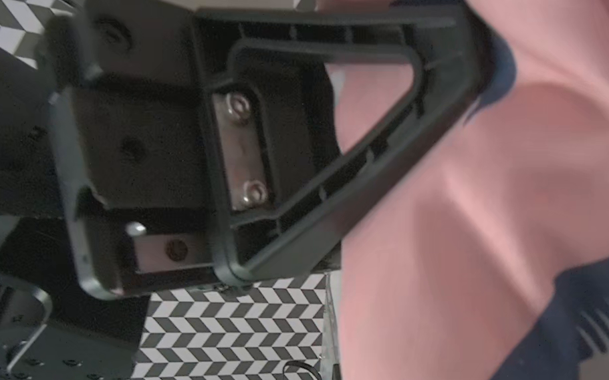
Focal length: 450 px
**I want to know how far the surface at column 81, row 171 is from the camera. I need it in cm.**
11.7

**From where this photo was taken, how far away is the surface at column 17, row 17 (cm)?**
60.7

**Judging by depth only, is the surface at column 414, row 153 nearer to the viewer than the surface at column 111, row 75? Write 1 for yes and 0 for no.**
1

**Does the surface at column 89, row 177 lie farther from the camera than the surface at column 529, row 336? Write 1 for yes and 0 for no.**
1

